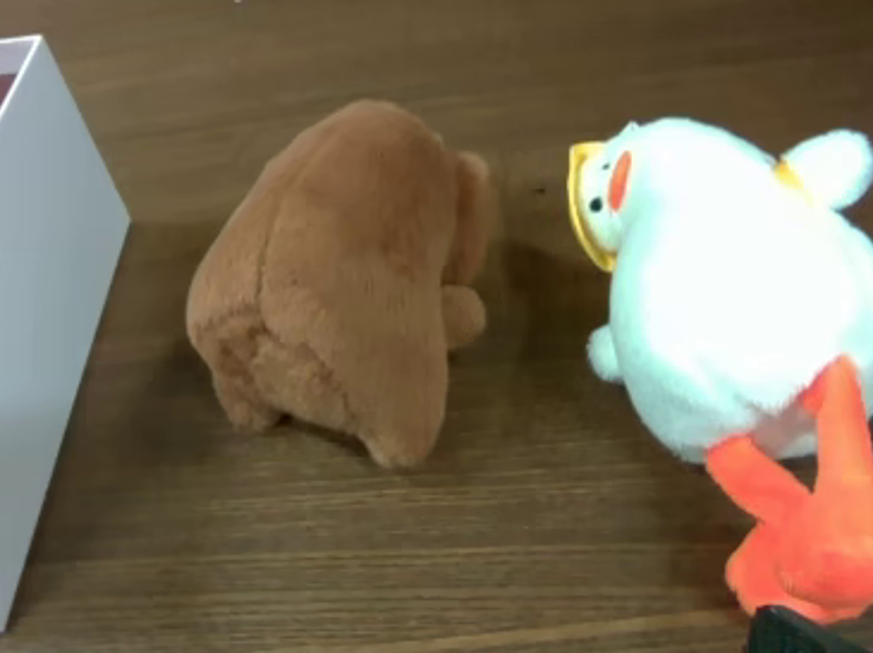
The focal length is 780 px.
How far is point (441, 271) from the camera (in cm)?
24.6
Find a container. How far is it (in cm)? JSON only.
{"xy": [1, 376], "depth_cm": 24.2}
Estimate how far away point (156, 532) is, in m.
0.25
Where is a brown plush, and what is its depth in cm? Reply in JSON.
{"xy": [333, 302], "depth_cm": 21.1}
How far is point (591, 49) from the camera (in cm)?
39.6
